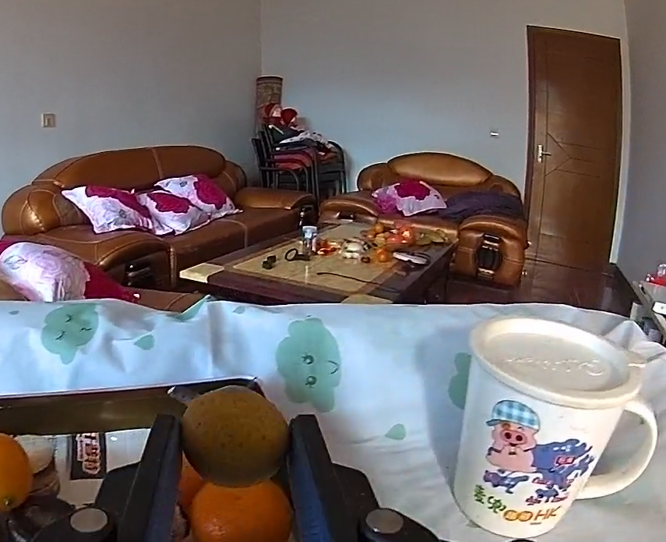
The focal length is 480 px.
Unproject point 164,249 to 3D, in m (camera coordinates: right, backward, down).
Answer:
(-0.822, -2.254, -0.110)

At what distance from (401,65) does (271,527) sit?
4460 mm

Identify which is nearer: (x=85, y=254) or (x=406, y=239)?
(x=85, y=254)

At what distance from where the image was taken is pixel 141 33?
3031 mm

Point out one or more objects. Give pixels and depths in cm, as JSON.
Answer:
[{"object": "white lidded cartoon mug", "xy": [545, 428], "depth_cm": 19.3}]

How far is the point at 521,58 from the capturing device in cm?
374.9

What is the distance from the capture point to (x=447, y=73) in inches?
157.31

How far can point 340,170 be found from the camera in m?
4.397

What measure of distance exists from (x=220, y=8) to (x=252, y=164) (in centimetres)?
154.4

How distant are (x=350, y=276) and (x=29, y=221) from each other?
5.599 ft

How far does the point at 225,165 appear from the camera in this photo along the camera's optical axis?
3747 mm

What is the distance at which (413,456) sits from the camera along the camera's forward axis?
28.8cm

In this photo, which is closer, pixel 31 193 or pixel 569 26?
pixel 31 193

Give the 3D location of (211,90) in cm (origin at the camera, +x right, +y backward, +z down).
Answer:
(-99.2, -385.9, -157.9)

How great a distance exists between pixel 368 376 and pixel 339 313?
2.10 inches

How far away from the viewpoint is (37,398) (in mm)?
234

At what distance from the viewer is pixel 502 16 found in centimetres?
370.3
